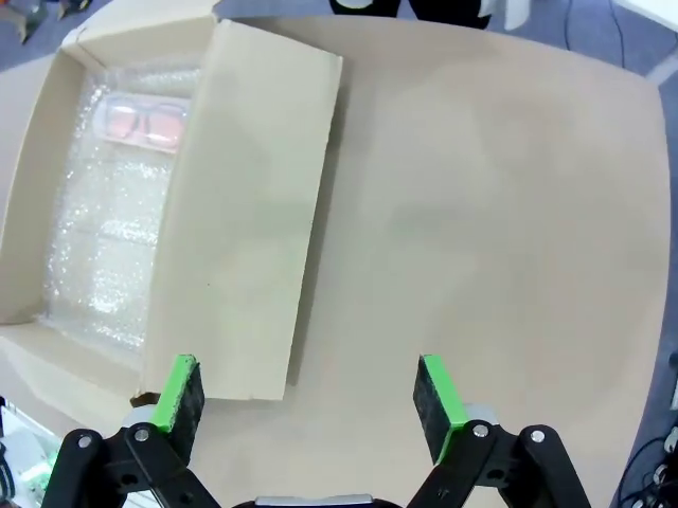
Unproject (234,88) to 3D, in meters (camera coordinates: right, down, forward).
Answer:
(-0.091, -0.151, 0.304)

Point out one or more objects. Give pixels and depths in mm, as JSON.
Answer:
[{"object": "pink case", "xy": [143, 123], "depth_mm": 374}]

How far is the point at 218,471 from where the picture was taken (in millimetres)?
366

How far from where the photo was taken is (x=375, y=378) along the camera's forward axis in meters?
0.34

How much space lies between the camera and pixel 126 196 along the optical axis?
0.40 meters

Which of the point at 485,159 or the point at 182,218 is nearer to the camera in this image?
the point at 182,218

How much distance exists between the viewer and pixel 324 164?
36.8 cm

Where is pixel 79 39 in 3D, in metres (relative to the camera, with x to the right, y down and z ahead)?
(-0.315, -0.269, 0.333)

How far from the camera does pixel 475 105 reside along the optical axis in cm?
34.9

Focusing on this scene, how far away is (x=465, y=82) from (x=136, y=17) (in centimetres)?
36.4

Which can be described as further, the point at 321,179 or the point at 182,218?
the point at 321,179

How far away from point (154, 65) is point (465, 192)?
384 millimetres

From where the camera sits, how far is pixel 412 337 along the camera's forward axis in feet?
1.12

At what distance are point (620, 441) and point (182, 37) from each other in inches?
24.60

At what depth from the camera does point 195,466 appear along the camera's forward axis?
0.37 meters

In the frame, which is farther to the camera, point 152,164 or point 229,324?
point 152,164

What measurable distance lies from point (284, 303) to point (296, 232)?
62 mm

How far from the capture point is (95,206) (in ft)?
1.33
